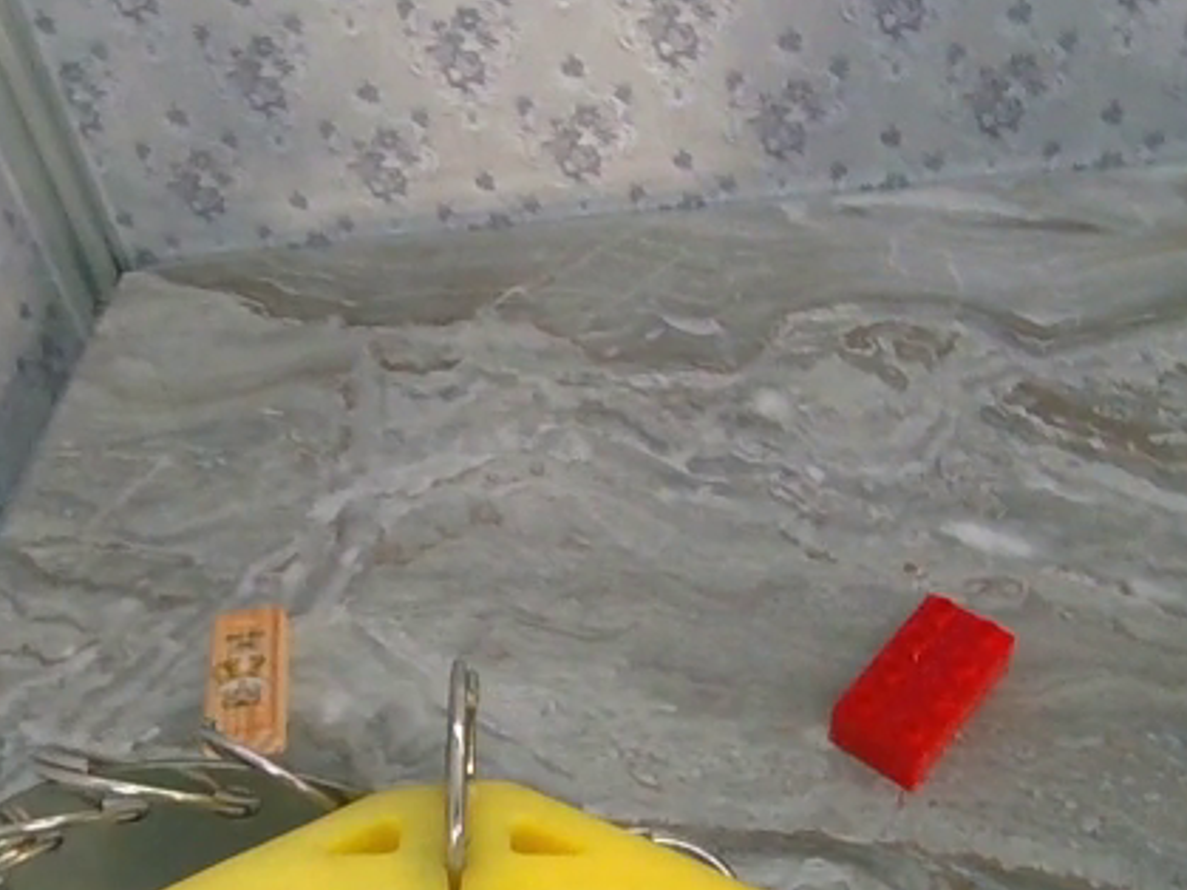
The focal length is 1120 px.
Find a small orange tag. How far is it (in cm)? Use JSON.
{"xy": [245, 681], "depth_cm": 42.6}
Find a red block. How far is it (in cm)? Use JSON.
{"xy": [913, 698], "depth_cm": 36.2}
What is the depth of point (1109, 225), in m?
0.558
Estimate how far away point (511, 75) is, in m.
0.620
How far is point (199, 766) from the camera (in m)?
0.417
